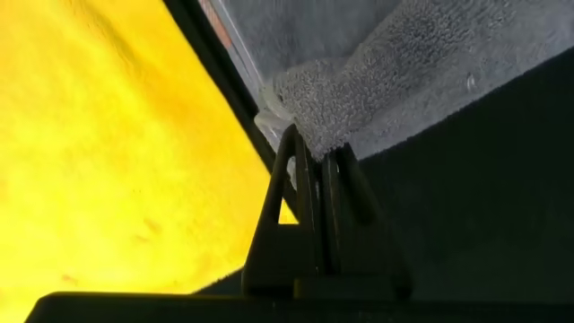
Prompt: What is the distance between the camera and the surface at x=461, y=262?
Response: It's 212 mm away.

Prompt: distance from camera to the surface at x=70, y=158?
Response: The surface at x=70, y=158 sits about 198 mm away.

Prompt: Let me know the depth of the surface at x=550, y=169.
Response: Roughly 197 mm from the viewpoint.

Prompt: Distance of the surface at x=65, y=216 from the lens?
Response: 208 mm or so.

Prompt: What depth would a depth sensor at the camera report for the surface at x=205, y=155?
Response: Approximately 198 mm.

